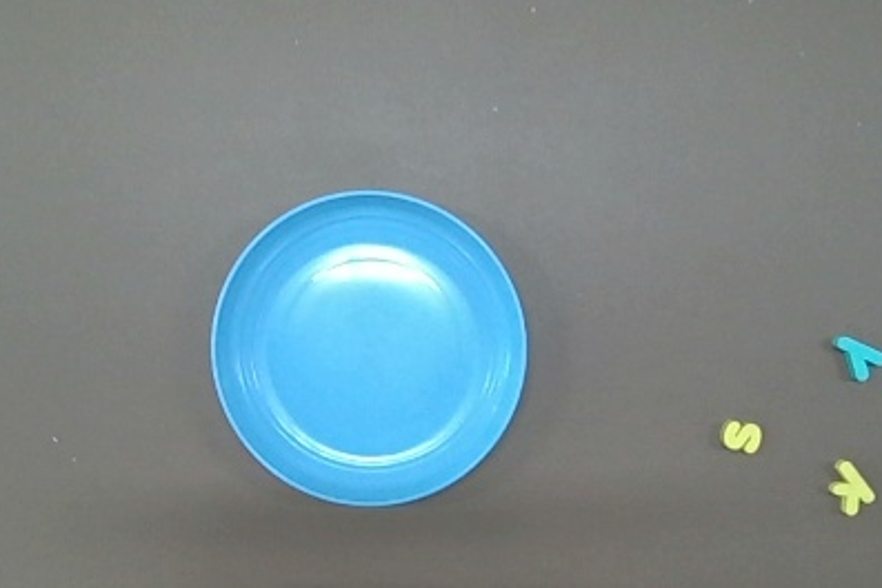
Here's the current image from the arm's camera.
Prompt: Does the blue plate at (367,320) stretch wider than 34 cm? Write 1 for yes and 0 for no.
Response: 0

Prompt: the depth at the blue plate at (367,320)? I need it in centimeters. A rough figure will do.
Response: The depth of the blue plate at (367,320) is 55 cm.

